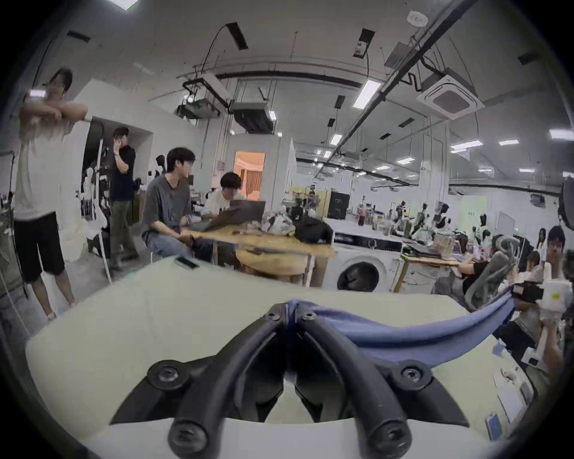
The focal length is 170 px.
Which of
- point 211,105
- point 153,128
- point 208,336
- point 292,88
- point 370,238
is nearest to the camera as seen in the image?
point 208,336

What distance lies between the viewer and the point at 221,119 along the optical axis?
15.722 ft

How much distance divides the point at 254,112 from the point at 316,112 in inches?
150.63

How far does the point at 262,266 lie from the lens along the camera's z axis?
1373 mm

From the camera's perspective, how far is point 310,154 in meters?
7.702

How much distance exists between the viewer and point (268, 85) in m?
4.737

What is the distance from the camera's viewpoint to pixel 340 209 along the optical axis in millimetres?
7491

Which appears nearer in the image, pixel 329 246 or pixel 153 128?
pixel 329 246

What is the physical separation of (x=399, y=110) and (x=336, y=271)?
23.476 feet

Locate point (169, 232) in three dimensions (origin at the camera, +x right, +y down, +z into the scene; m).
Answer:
(-0.914, 0.015, 1.119)

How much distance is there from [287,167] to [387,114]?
490.2cm

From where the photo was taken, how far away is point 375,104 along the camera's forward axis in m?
3.004

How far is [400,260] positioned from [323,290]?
0.742 metres

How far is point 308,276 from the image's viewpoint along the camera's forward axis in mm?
1289

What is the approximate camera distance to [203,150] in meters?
4.974

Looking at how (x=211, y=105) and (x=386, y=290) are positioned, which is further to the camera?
(x=211, y=105)

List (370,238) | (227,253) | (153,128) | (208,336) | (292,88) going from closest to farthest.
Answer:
(208,336)
(370,238)
(227,253)
(153,128)
(292,88)

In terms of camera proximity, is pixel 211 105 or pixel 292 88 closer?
pixel 211 105

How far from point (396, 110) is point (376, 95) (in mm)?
3332

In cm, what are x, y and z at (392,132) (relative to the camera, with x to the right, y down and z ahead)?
(528.9, -487.9, 655.7)

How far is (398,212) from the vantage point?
18.089 feet

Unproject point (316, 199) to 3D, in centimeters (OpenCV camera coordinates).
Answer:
(98.9, -104.2, 560.6)

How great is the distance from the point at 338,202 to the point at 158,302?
7.641 metres
